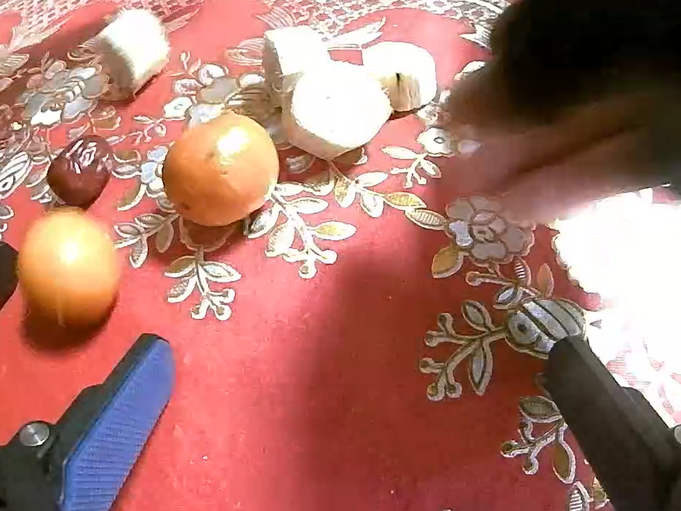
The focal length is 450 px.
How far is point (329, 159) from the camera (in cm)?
15.1
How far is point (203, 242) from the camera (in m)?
0.14
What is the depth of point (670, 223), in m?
0.14
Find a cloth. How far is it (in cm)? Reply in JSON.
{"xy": [358, 467], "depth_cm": 9.7}
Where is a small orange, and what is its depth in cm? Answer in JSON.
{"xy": [220, 169], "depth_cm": 11.6}
